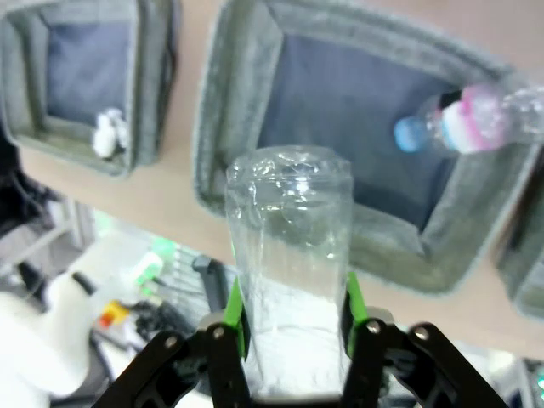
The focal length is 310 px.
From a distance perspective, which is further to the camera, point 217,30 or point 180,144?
point 180,144

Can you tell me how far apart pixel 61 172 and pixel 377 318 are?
55.8cm

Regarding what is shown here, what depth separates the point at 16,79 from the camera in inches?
13.09

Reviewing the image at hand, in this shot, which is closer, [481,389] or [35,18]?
[481,389]

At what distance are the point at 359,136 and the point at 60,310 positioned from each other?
534 mm

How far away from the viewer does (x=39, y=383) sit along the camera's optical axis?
345 millimetres

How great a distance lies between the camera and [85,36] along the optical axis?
0.331 metres

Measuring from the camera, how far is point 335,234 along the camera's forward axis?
0.357 feet

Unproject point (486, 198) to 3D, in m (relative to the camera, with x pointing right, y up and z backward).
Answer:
(0.209, 0.014, -0.251)

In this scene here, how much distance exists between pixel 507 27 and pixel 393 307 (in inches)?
14.42

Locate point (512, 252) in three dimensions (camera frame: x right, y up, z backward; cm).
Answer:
(27.2, -4.4, -27.2)

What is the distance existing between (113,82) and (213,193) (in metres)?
0.214

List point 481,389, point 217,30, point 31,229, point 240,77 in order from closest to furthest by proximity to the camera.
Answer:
point 481,389
point 217,30
point 240,77
point 31,229

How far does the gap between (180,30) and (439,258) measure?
0.386m

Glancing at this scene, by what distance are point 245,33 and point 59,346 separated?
517 millimetres

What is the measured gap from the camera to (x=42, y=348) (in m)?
0.366

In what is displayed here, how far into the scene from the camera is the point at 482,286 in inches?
12.96

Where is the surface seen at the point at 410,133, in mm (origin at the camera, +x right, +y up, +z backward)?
(127, 72, -258)

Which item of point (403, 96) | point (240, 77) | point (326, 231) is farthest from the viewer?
point (240, 77)

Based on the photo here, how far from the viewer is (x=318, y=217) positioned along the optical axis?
0.107 m

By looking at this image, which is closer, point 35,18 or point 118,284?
point 35,18

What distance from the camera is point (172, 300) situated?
0.706 m

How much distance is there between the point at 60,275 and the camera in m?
0.491
